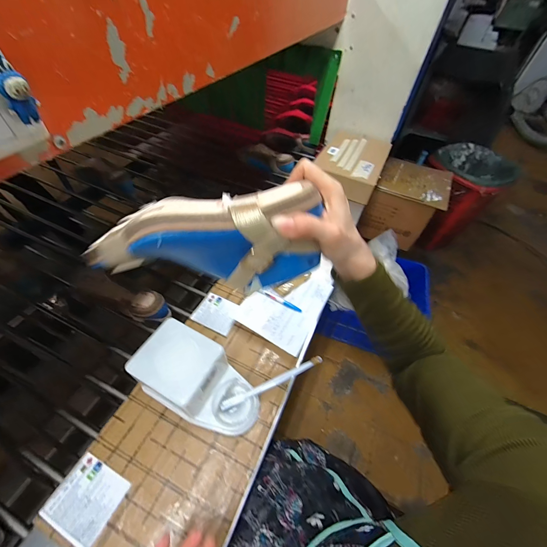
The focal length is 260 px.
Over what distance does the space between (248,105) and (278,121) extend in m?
0.232

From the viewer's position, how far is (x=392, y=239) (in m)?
1.075

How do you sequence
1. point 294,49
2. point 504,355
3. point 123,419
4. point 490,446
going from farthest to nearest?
1. point 504,355
2. point 294,49
3. point 123,419
4. point 490,446

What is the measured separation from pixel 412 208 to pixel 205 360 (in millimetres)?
1091

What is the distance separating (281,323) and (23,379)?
36.94 inches

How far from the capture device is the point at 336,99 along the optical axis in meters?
0.957

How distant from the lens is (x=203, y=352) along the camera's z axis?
38.0 cm

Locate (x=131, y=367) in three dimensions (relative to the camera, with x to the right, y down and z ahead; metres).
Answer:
(-0.200, 0.132, 0.366)

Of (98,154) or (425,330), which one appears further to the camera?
(98,154)

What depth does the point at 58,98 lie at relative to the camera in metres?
0.210

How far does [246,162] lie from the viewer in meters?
1.003

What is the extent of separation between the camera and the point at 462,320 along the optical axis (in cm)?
156.9

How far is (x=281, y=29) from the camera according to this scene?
51.1 centimetres

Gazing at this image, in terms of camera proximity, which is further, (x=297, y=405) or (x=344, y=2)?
(x=297, y=405)

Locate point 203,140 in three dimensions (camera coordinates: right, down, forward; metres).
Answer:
(-0.354, -0.675, 1.319)

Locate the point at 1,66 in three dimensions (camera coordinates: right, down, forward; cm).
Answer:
(-17.0, -12.9, 16.3)

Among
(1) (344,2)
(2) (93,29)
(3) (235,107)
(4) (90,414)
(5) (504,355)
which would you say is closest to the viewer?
(2) (93,29)

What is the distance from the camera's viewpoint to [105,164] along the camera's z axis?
873mm

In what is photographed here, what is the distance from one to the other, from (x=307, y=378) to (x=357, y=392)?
9.62 inches

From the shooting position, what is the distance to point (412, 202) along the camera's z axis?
1097mm

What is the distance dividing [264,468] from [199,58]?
0.602 metres

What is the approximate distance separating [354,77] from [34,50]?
97.8cm

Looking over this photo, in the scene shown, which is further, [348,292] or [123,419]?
[123,419]
